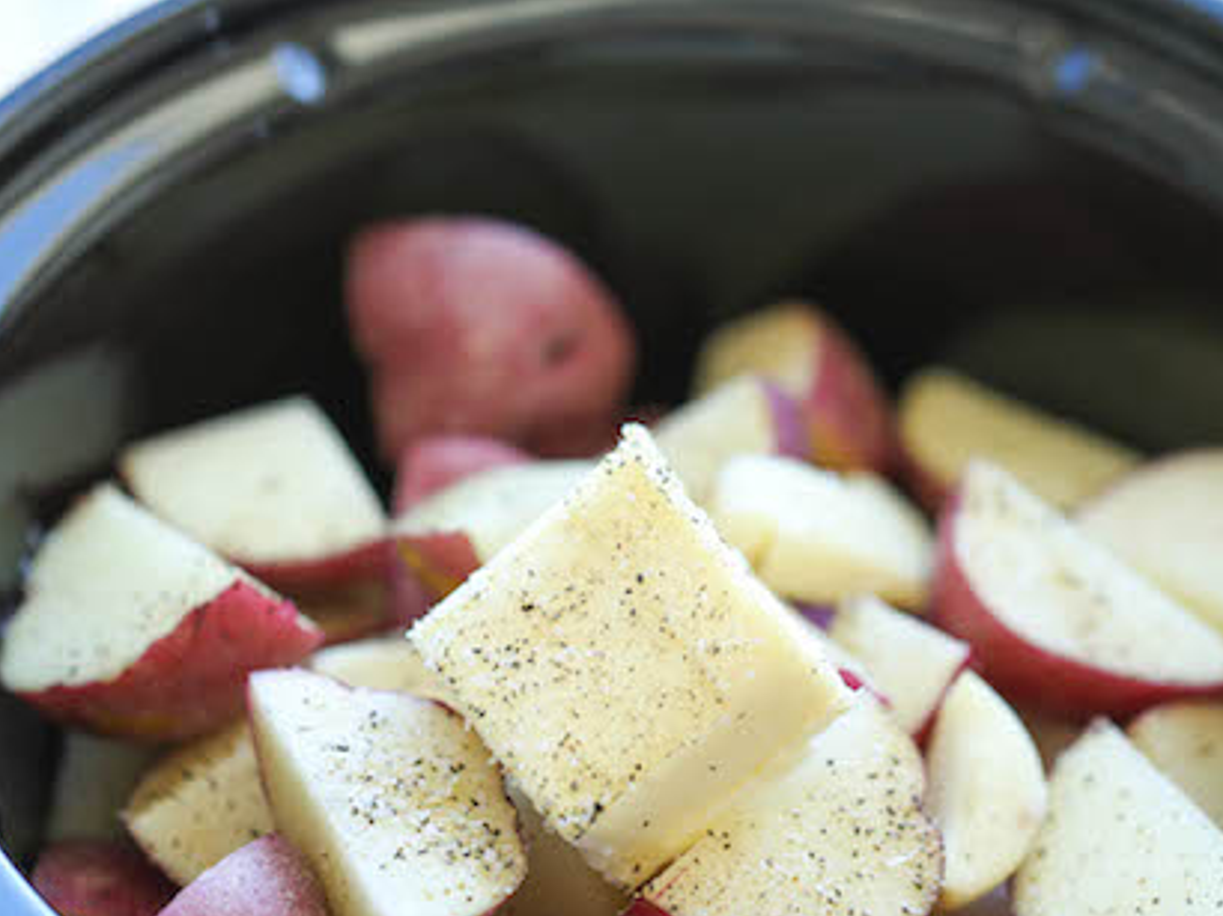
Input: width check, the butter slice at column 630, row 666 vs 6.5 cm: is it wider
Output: nope
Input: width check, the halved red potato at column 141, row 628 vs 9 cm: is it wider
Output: nope
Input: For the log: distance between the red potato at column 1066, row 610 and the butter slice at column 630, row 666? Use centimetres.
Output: approx. 9.5 cm
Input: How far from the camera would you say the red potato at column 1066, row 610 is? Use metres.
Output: approx. 0.527 m
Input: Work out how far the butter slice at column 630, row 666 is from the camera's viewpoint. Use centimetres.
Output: approx. 46.1 cm
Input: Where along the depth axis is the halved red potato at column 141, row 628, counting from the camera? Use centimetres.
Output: approx. 50.3 cm
